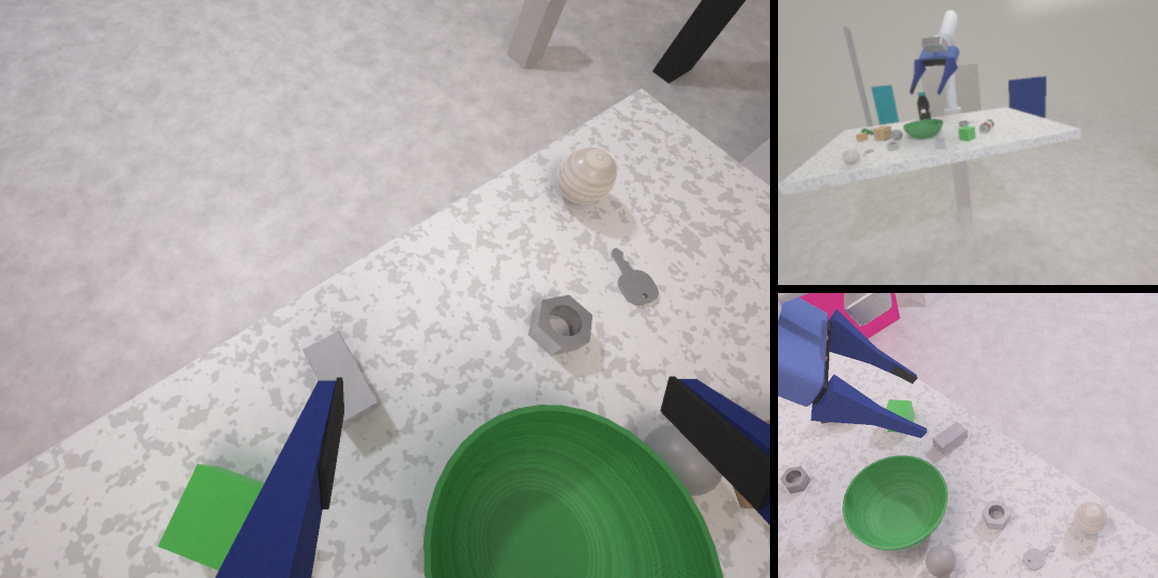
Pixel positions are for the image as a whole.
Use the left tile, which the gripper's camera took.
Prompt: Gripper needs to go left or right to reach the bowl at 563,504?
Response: That's right.

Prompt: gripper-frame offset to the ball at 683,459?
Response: Move 11.9 centimetres right, 9.0 centimetres down and 7.6 centimetres forward.

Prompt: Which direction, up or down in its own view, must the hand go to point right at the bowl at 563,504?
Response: Down, in the image.

